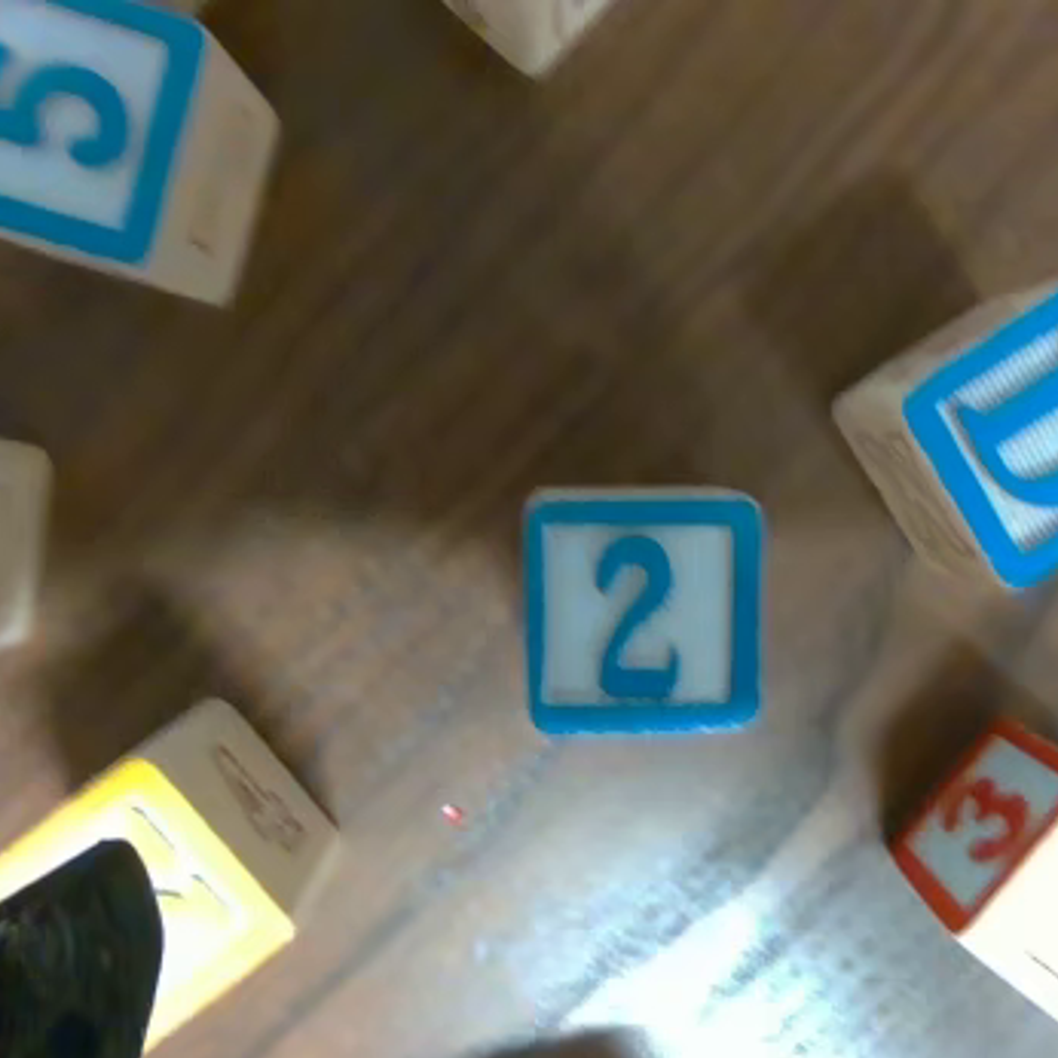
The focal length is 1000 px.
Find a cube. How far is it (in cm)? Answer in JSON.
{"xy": [643, 554], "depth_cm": 12.6}
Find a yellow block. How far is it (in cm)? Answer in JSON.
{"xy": [227, 928], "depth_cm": 12.7}
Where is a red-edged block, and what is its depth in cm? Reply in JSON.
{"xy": [1010, 845], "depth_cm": 13.8}
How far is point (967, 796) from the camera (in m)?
0.155
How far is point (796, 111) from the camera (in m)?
0.154
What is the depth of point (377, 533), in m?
0.155
